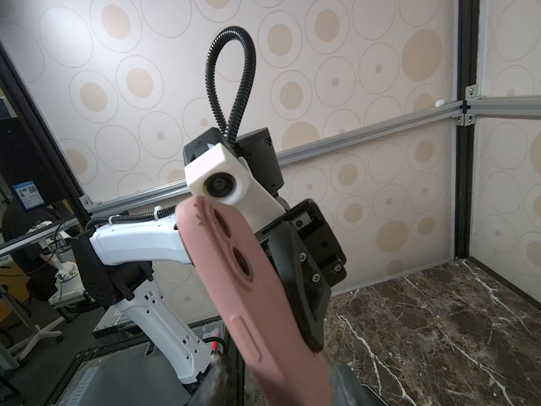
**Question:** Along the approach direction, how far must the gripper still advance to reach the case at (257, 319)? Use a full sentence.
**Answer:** Ignoring sideways offset, the case at (257, 319) is ahead of the fingertips along the gripper's axis by 1.5 centimetres.

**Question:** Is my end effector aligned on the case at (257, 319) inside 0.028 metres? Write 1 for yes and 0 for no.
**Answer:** 1

